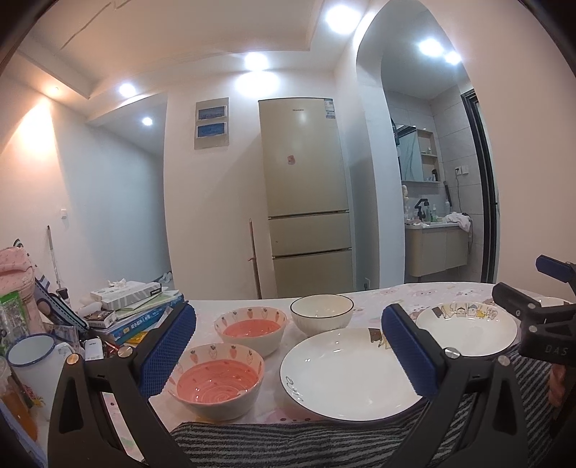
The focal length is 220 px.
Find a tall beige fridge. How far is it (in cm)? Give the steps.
Position in the image: (306, 195)
Opposite edges: (267, 199), (346, 192)
Span in the image = sqrt((346 - 267)^2 + (199 - 192)^2) = 79 px
Actual span: about 51.0 cm
Depth = focal length * actual span / span in the image = 220 * 51.0 / 79 = 142.0 cm
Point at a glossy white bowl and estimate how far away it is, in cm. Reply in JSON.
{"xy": [265, 345], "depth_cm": 30.4}
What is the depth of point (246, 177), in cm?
178.4
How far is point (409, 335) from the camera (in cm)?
7.4
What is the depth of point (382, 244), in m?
1.51
